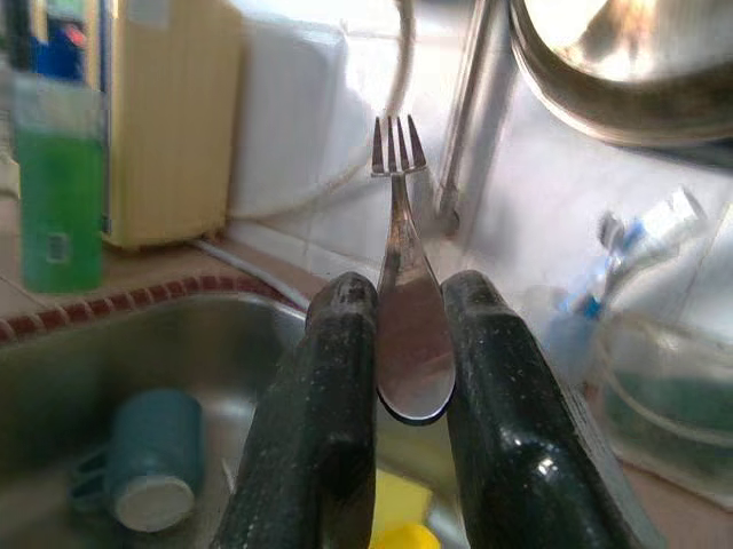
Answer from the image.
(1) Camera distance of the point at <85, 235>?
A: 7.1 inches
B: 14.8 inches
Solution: B: 14.8 inches
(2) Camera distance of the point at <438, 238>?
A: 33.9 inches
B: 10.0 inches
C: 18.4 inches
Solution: C: 18.4 inches
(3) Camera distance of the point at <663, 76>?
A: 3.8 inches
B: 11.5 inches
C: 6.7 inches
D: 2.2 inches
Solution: B: 11.5 inches
